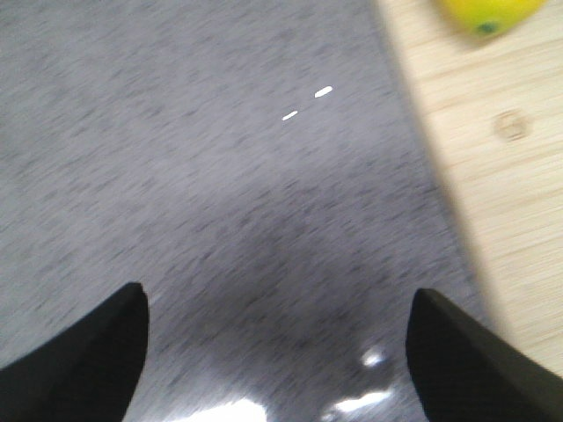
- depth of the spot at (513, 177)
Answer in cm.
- It's about 22.3 centimetres away.
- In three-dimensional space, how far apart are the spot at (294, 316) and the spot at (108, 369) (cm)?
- 14.5 centimetres
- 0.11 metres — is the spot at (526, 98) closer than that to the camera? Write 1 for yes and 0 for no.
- 0
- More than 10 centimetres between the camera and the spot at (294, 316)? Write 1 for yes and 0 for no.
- 1
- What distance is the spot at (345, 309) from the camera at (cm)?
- The camera is 22.4 centimetres from the spot at (345, 309).
